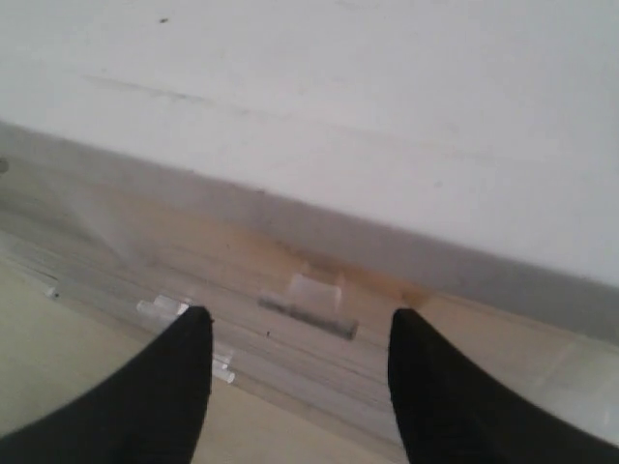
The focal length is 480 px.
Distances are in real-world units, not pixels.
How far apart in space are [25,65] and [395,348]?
4.55 inches

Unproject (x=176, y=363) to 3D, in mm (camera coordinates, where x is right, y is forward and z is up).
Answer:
(-24, 87, -27)

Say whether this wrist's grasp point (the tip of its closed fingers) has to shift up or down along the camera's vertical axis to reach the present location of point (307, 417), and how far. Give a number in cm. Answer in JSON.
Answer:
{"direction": "down", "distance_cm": 8.9}

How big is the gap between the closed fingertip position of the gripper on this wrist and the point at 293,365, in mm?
112

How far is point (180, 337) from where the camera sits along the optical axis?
0.096 metres

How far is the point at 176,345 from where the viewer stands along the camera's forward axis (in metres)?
0.093

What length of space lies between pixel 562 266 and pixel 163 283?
0.156m

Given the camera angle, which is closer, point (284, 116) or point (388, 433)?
point (284, 116)

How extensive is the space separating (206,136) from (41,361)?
12.74 inches

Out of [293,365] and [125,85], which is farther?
[293,365]

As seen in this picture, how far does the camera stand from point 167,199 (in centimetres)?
10.3

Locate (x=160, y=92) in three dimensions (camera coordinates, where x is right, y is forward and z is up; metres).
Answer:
(-0.032, 0.104, 0.026)

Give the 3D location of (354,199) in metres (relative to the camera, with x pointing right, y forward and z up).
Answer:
(0.008, 0.076, 0.002)

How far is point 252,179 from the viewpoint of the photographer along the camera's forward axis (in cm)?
8.3

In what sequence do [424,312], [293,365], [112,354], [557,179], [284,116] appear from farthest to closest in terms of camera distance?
[112,354] → [293,365] → [424,312] → [284,116] → [557,179]

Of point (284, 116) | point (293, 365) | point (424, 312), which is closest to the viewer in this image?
point (284, 116)

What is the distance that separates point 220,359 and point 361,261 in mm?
216

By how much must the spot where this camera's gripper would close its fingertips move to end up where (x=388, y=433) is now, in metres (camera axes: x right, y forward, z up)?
(0.045, 0.142, -0.089)

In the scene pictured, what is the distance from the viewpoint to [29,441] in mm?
62

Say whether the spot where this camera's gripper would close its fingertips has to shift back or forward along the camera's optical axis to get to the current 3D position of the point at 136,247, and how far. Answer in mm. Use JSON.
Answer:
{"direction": "forward", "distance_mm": 50}

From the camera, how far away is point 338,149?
0.083m

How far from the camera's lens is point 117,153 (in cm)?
9.6

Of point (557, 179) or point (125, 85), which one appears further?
point (125, 85)

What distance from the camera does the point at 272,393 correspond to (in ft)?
0.965

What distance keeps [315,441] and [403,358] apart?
19.5 centimetres

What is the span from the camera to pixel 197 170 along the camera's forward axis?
8.7cm

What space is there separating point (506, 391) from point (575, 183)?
0.120 ft
